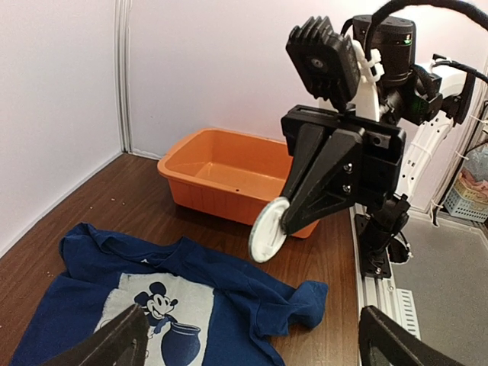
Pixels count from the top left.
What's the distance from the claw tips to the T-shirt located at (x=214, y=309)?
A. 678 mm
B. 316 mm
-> B
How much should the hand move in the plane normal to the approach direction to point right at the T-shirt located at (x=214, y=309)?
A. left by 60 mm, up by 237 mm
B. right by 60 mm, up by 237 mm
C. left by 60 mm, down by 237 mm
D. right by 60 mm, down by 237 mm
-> C
